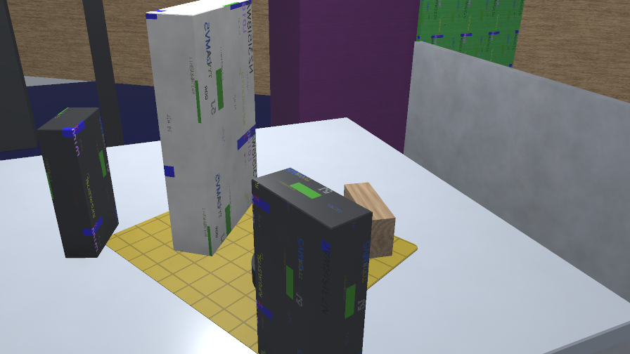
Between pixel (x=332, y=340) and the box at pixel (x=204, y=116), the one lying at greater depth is the box at pixel (x=204, y=116).
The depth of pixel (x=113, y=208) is 698 millimetres.
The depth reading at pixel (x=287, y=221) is 390 millimetres.
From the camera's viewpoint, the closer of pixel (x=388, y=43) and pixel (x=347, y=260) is pixel (x=347, y=260).
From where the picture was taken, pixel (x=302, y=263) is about 388 millimetres away.
